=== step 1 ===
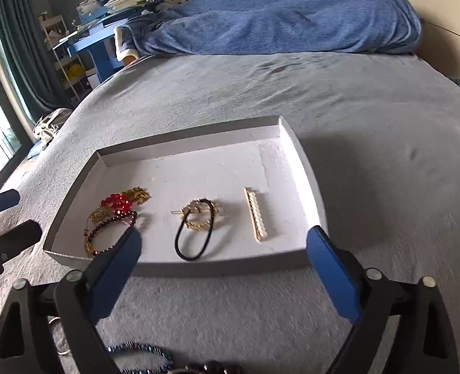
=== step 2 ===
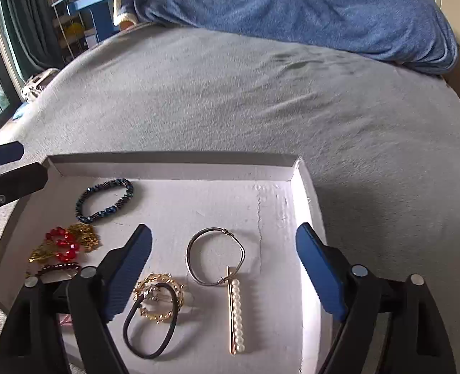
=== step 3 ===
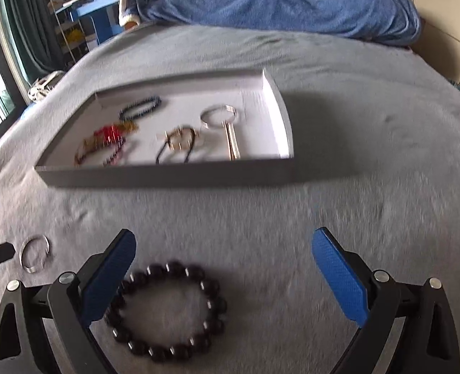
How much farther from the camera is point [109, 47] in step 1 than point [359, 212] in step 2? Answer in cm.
128.8
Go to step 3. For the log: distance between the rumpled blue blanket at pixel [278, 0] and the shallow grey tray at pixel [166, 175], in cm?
88.6
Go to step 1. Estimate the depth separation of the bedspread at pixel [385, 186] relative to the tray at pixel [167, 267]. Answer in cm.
4.9
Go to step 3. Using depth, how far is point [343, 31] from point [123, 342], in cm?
99.7
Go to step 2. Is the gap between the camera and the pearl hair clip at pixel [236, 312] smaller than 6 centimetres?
No
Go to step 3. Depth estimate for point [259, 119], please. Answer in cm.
26.2
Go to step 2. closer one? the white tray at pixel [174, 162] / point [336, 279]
point [336, 279]
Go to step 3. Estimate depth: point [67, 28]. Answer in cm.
122.3
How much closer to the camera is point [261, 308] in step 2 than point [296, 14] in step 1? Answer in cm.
50.8
